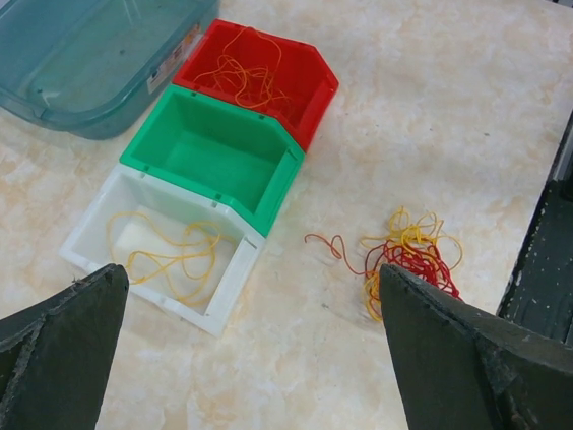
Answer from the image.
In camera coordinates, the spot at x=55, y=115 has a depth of 0.500 m.
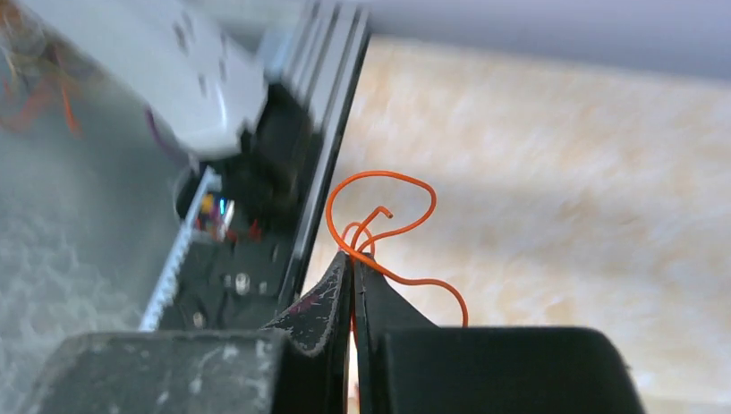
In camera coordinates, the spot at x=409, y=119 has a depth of 0.451 m.
